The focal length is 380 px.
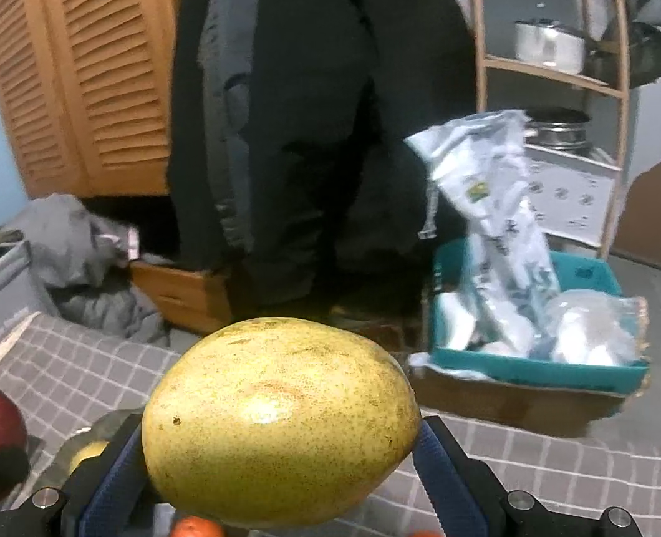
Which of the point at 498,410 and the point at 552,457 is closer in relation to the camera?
the point at 552,457

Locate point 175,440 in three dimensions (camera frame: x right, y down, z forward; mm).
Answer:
(-36, 40, 79)

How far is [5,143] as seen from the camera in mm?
855

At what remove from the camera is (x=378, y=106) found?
52.1cm

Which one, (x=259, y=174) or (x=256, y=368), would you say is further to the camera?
(x=259, y=174)

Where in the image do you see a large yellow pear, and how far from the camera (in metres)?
[281, 422], 0.081 metres

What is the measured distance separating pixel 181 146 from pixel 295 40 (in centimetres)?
27.4

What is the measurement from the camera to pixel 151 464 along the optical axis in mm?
81

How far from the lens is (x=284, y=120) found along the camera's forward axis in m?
0.49

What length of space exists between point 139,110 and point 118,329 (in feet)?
1.76

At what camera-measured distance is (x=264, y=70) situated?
18.90 inches

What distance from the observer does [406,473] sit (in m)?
0.31

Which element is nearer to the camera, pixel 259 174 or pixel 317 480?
pixel 317 480

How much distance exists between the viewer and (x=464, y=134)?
0.47 meters

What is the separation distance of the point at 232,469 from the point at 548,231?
29.36 inches

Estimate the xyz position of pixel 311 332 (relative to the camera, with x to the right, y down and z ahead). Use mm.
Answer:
(-5, 17, 103)

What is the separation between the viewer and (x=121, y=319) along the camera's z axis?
0.87 m

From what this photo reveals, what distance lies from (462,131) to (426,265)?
9.52 inches

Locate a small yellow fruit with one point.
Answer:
(86,454)
